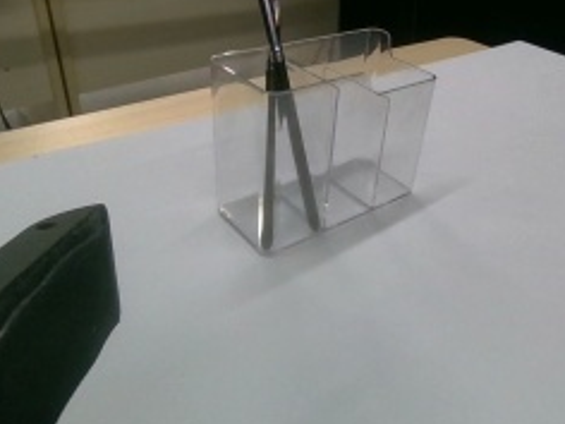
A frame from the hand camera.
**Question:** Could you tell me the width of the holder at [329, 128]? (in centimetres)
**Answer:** Maybe 13 cm.

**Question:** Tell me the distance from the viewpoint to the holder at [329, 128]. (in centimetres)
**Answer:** Close to 28 cm.

